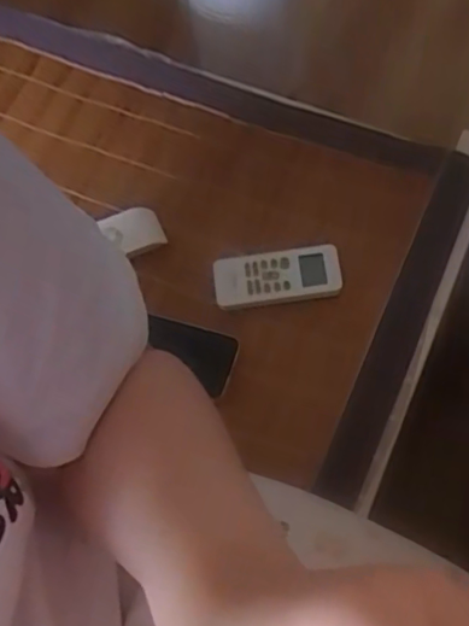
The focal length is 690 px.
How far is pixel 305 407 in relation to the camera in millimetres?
710

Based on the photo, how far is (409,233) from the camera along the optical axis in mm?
748

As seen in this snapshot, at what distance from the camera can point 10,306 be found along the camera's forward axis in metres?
0.284

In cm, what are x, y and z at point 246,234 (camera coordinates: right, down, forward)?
(1.6, -8.4, 79.9)

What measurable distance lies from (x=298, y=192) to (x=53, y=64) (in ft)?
1.137

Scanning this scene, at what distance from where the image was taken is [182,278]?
762 mm

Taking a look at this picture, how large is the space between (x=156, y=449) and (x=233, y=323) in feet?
1.392

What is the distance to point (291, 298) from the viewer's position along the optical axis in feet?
2.395

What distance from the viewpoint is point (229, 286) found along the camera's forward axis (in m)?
0.745

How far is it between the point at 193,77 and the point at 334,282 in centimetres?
33.4

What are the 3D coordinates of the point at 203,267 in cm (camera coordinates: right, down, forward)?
(-3.1, -4.6, 76.8)

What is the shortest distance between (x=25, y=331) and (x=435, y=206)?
65.4 cm

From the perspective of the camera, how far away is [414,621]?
0.148 metres

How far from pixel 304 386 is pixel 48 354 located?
437 millimetres

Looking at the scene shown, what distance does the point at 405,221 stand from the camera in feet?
2.471

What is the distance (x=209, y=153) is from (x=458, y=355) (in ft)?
1.528

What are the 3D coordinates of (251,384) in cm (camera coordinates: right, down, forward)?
(1.8, 7.5, 72.2)

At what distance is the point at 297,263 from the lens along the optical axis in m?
0.738
